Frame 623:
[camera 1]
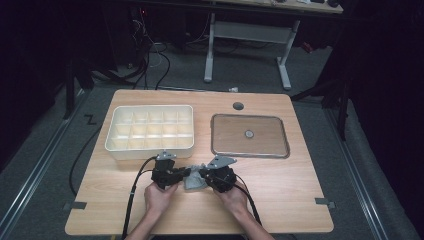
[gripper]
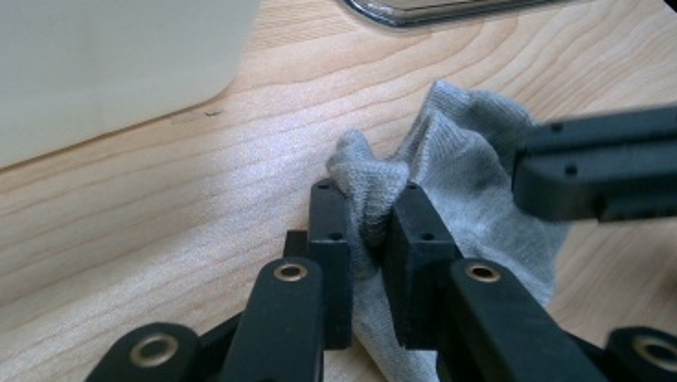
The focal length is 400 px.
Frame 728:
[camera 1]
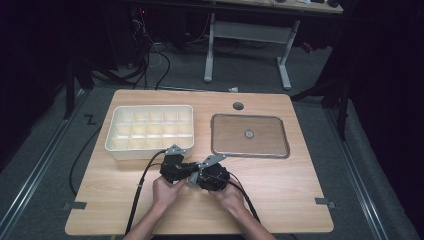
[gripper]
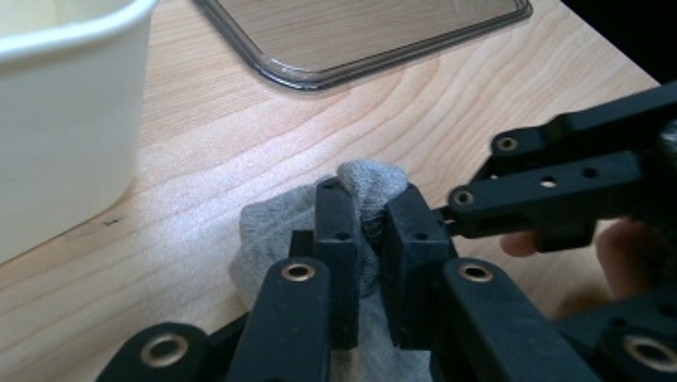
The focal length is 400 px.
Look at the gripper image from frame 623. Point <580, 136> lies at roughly 8.7cm from the camera.
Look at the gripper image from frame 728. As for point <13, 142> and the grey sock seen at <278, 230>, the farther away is the grey sock seen at <278, 230>.
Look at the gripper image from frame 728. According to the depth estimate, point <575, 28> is 38.8cm from the camera.
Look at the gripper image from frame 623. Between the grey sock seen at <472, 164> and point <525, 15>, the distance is 19.6cm.
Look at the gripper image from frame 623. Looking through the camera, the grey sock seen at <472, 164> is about 11.9cm away.
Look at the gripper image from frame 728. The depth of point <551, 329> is 5.6cm.
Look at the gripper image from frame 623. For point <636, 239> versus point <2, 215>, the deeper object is point <636, 239>.
